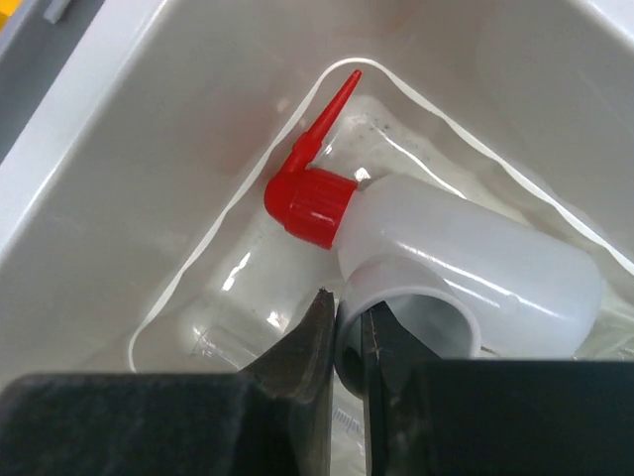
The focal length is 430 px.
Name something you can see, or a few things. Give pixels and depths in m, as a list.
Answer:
- white bowl [393, 277]: 0.139 m

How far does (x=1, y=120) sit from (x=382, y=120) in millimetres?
158

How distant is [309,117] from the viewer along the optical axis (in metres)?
0.192

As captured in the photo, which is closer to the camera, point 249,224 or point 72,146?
point 72,146

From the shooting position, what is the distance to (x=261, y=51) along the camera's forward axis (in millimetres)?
125

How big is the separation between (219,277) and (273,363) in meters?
0.164

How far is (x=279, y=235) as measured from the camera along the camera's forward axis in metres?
0.236

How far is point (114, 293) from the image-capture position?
156 mm

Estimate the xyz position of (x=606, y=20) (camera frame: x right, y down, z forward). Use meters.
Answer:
(0.060, -0.045, 0.084)

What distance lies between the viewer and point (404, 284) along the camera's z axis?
0.129 meters

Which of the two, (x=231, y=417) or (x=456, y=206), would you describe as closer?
(x=231, y=417)

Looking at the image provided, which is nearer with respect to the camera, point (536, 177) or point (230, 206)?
point (536, 177)

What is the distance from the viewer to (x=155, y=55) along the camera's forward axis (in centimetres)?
9.3

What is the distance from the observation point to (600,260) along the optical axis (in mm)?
185

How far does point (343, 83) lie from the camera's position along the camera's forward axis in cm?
18.8

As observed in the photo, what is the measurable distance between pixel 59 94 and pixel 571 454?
0.336 ft

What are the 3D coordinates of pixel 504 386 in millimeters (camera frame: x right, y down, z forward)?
(14, 11, 32)

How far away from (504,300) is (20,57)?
0.565 feet
